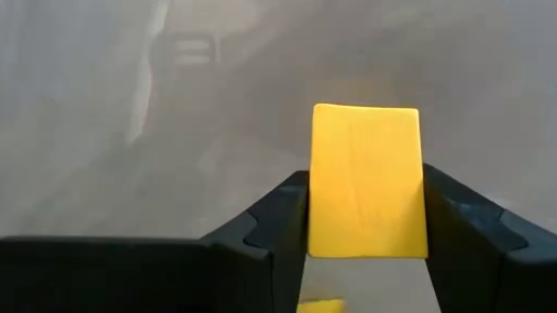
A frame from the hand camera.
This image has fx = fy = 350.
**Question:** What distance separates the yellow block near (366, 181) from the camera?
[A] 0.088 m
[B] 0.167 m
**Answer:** [A] 0.088 m

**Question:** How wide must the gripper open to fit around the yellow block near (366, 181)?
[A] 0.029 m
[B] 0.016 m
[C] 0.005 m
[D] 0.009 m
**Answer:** [A] 0.029 m

